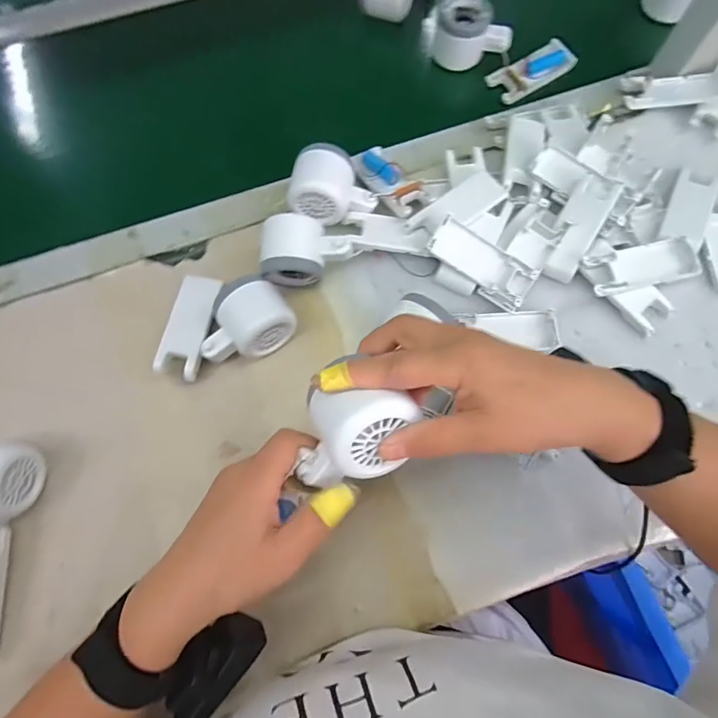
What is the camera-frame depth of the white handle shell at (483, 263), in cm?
42.4
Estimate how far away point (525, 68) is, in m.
0.505
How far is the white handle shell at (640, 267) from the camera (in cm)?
42.7
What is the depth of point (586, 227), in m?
0.426
